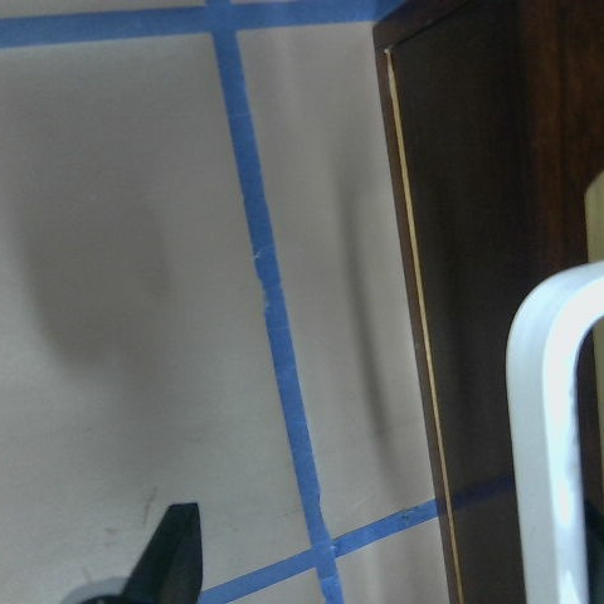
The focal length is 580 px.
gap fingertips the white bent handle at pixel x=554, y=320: 7 cm
